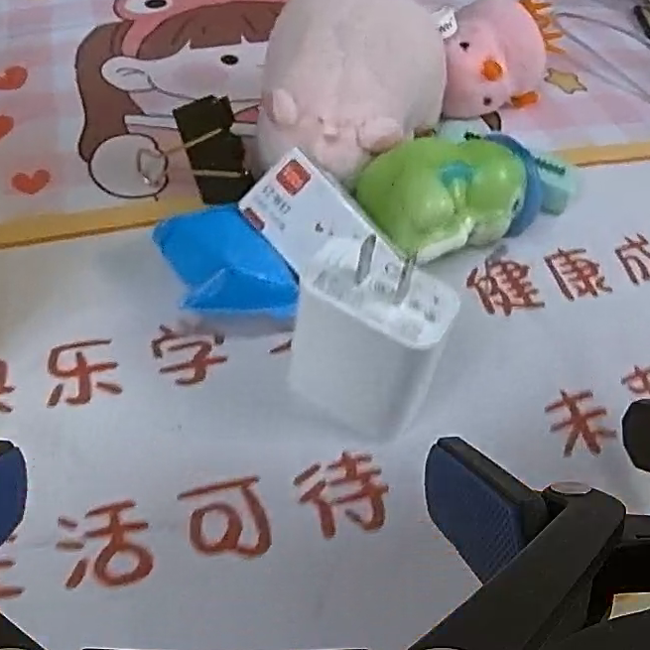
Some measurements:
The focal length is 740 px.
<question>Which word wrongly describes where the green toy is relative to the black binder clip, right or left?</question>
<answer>left</answer>
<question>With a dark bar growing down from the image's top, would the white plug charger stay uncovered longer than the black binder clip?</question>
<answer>yes</answer>
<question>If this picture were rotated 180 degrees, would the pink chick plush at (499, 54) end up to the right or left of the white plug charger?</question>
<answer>left</answer>
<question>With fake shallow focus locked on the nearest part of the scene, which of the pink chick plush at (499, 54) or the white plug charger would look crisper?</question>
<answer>the white plug charger</answer>
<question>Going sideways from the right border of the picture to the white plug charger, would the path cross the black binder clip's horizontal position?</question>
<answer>no</answer>
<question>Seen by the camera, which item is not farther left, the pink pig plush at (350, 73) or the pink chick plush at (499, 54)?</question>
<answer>the pink chick plush</answer>
